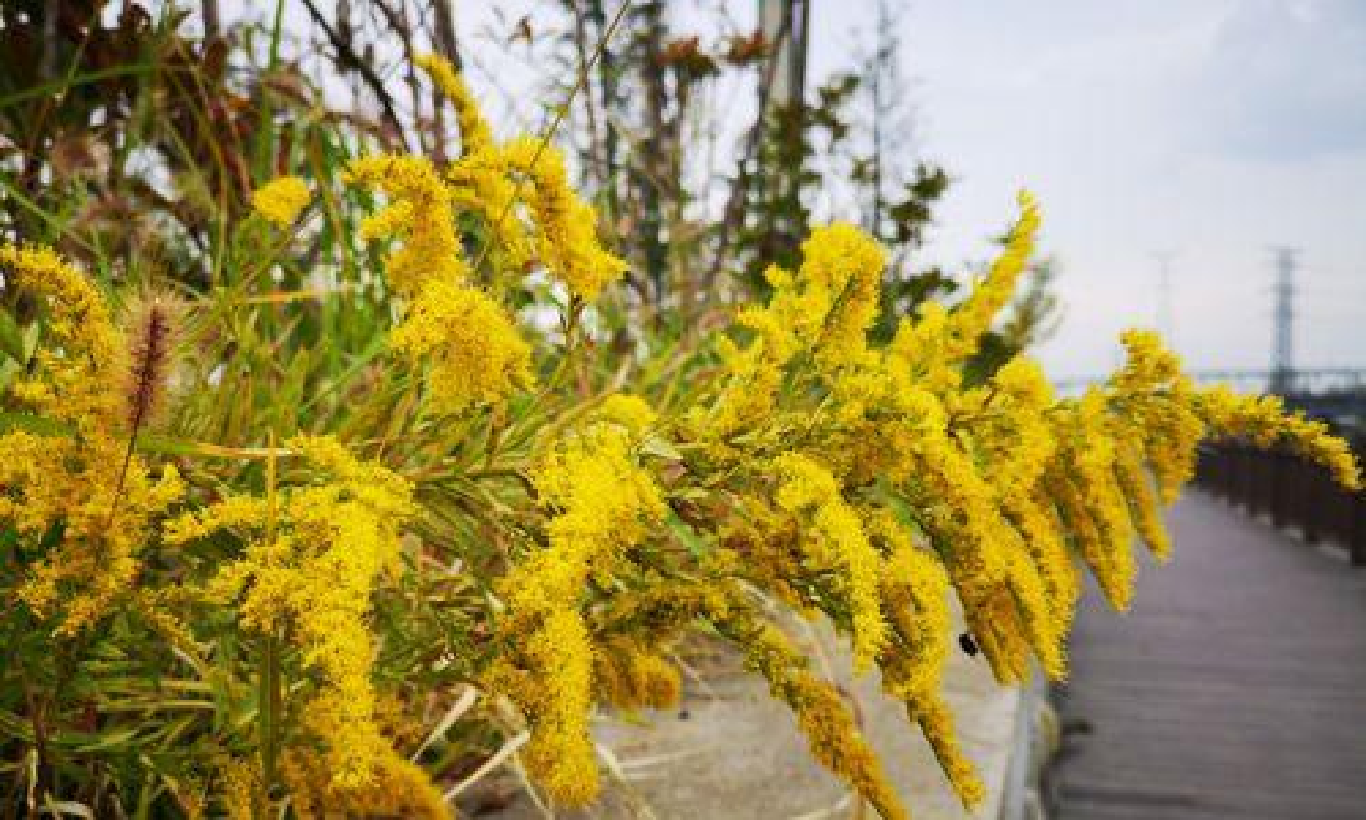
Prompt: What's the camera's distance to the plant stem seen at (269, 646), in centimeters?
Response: 73.3

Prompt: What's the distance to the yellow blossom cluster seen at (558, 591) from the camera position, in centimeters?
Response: 72.5

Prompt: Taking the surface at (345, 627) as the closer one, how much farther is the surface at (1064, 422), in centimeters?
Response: 21.0

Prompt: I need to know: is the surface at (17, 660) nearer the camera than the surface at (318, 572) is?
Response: No

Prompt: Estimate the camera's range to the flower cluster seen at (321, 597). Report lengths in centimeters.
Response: 68.1

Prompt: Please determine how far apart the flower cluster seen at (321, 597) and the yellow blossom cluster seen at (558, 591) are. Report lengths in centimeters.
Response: 9.3

